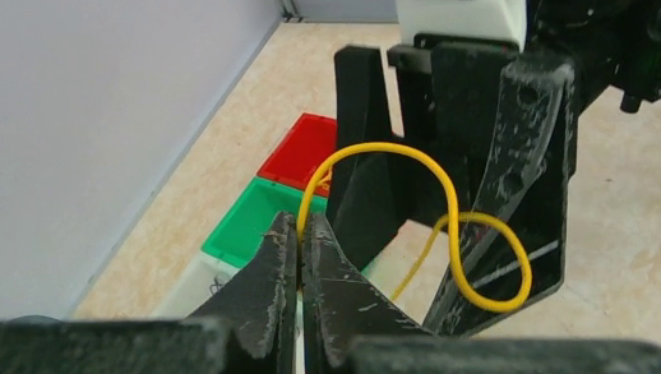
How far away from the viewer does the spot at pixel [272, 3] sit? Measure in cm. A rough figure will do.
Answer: Somewhere near 109 cm.
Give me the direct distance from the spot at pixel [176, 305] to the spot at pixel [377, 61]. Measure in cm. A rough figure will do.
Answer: 19 cm
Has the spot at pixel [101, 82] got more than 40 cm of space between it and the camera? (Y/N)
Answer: Y.
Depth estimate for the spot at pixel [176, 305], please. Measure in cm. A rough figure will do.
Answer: I'd say 9 cm.
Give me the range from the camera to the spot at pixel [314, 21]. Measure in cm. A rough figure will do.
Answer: Somewhere near 106 cm.
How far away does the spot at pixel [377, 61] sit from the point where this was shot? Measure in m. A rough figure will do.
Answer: Around 0.25 m.
